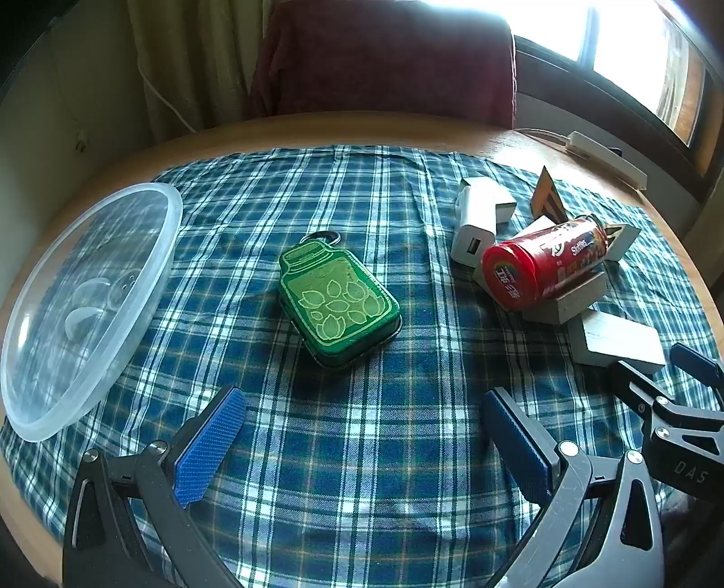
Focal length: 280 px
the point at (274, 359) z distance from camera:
12.2 cm
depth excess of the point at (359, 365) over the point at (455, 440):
2.1 cm
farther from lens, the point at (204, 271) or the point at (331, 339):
the point at (204, 271)
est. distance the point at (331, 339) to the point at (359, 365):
2.1 cm
